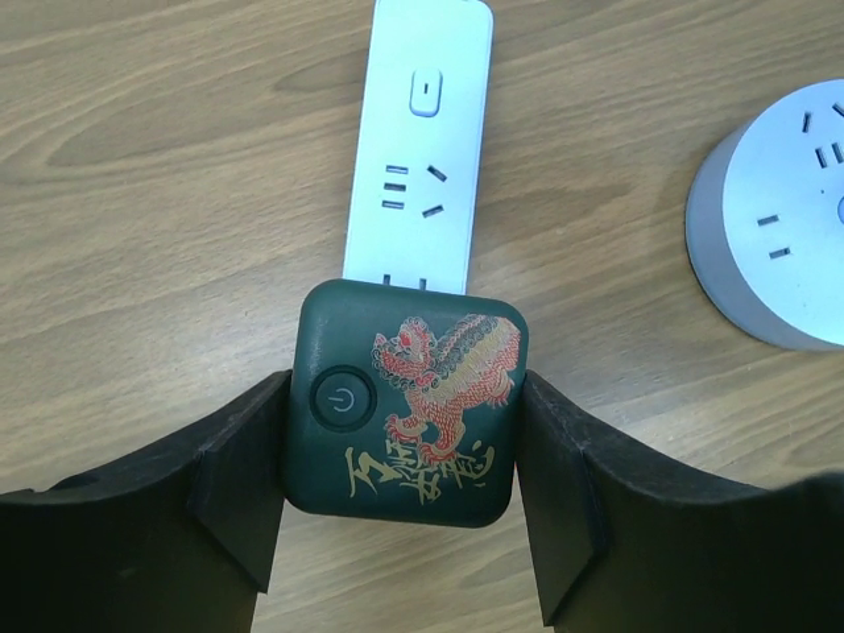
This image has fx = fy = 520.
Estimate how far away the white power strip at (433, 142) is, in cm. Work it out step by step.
Actual size ≈ 4.2 cm
Opposite edges: (360, 135), (480, 148)
Size in the image = sqrt((480 - 360)^2 + (148 - 135)^2) = 121 px
Depth = focal length * actual size / size in the image = 520 * 4.2 / 121 = 18.0 cm
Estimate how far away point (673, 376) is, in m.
0.213
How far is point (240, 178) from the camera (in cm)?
20.9
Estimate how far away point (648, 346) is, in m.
0.213
